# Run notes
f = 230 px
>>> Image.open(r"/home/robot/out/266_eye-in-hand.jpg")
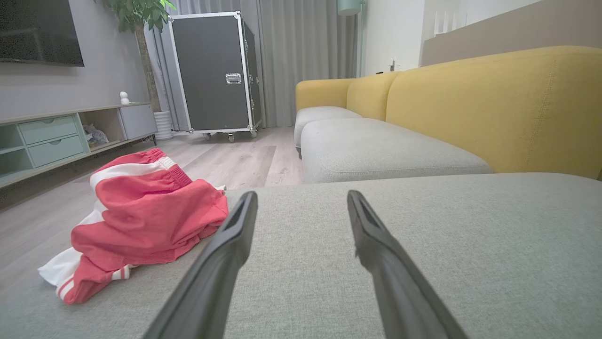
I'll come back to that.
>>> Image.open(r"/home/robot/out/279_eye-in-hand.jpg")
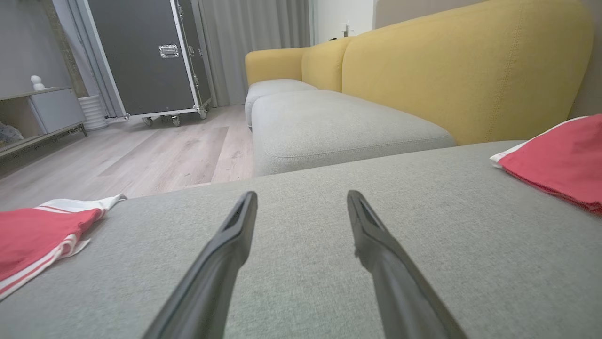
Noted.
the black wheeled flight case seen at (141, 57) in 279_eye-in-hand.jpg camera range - 2.05 meters.
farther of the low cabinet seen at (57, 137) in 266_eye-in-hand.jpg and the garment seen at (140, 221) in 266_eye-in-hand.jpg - The low cabinet.
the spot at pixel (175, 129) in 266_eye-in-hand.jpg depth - 3.56 meters.
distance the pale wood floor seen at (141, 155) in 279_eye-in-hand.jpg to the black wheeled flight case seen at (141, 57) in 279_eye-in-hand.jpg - 1.07 meters.
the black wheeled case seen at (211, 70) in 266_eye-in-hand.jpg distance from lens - 2.42 meters.
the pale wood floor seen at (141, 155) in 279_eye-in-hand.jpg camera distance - 1.66 meters.
